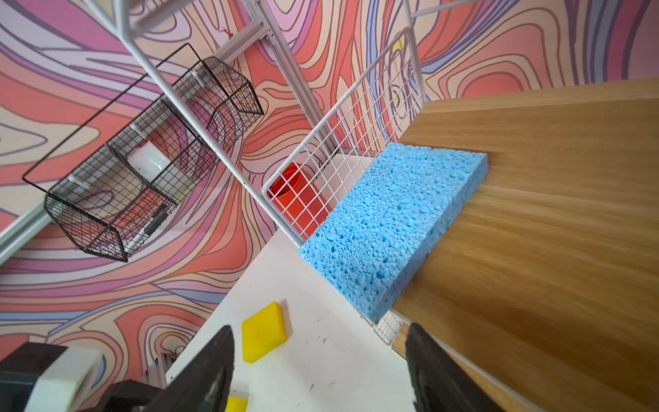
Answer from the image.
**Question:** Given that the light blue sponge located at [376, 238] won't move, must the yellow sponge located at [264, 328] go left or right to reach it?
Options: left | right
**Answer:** right

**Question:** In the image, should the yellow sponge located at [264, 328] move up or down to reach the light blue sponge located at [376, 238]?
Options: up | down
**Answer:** up

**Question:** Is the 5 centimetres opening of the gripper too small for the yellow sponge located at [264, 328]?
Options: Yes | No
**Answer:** Yes

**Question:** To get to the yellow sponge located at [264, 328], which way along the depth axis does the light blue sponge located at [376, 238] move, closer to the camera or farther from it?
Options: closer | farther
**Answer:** farther

